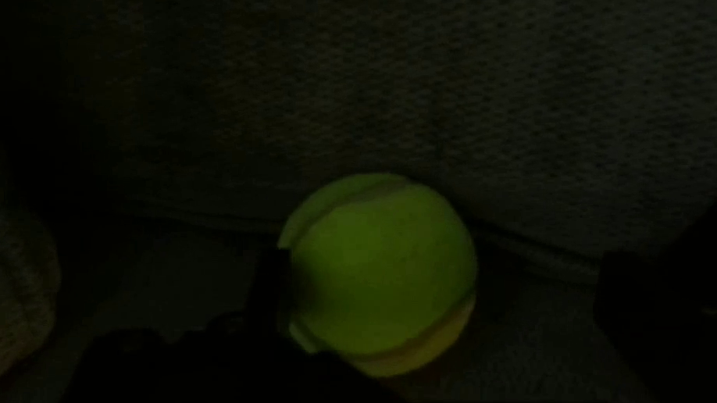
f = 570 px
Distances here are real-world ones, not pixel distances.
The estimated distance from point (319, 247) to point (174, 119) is 68 millimeters.
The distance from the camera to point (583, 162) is 161 millimeters.
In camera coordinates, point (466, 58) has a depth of 156 millimeters.
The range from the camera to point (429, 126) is 167 millimeters.
